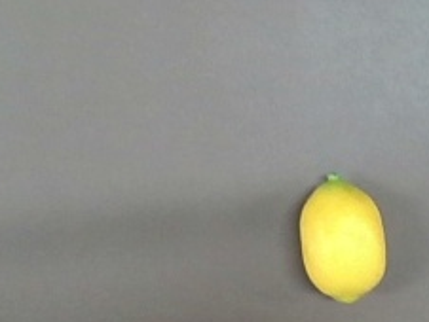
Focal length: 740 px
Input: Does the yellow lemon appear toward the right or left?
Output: Right
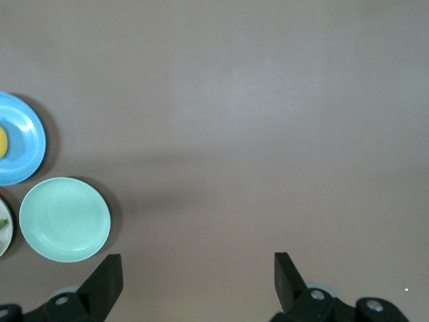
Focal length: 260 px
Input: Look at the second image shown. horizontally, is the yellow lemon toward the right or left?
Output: Left
